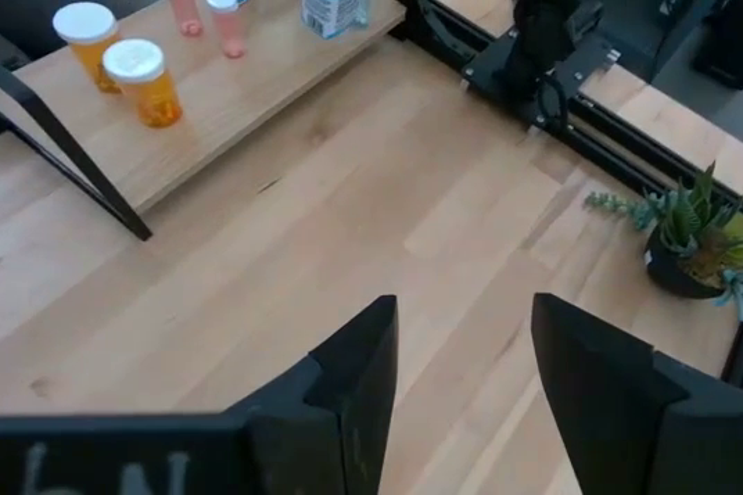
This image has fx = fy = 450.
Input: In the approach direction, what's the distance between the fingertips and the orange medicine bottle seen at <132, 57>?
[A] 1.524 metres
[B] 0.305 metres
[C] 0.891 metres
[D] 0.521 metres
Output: [B]
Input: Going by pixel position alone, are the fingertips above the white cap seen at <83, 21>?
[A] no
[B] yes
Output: [A]
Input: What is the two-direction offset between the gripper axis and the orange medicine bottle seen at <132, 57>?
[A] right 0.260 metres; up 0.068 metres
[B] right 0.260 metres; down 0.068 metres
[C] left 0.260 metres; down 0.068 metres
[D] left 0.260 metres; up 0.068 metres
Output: [D]
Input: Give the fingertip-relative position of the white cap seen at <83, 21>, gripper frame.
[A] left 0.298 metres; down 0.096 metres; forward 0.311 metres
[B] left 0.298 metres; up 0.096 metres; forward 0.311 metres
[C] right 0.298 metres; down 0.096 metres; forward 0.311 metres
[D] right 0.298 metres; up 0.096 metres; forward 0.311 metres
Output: [B]
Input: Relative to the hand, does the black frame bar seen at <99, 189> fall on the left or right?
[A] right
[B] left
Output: [B]
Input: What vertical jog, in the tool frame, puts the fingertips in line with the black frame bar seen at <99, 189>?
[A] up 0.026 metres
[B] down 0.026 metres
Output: [B]
